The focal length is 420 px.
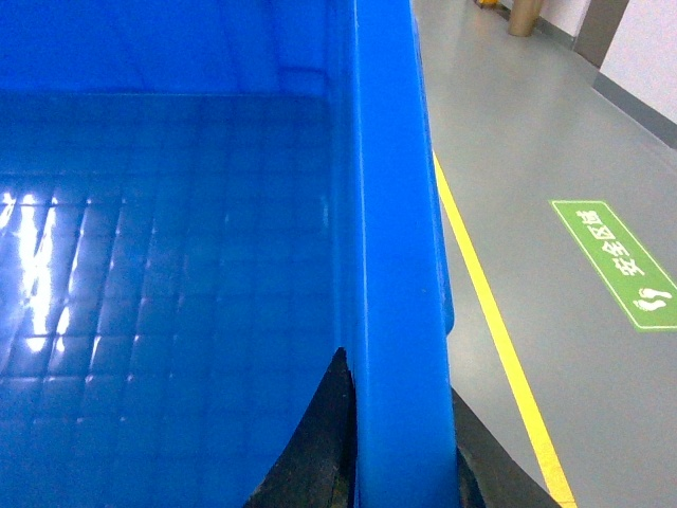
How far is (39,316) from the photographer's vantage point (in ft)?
0.77

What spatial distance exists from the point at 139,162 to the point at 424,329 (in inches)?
10.18

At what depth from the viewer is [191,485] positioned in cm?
20.3

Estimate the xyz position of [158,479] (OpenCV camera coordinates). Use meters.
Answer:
(-0.091, 0.105, 0.203)

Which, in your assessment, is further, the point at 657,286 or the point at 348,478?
the point at 657,286

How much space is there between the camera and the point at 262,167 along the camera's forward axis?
0.897ft

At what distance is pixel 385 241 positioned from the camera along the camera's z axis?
3.11 inches

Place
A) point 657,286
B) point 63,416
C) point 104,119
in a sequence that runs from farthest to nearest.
point 657,286 > point 104,119 > point 63,416

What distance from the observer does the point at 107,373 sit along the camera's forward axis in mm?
222

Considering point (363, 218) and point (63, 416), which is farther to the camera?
point (63, 416)

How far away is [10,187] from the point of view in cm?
26.6

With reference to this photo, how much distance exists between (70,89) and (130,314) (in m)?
0.17

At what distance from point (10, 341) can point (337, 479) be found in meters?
0.25

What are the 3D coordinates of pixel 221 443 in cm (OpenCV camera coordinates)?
(-6.2, 9.1, 21.0)

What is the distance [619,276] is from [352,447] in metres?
1.84

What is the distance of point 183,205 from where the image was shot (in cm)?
26.2

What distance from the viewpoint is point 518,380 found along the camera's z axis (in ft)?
4.13
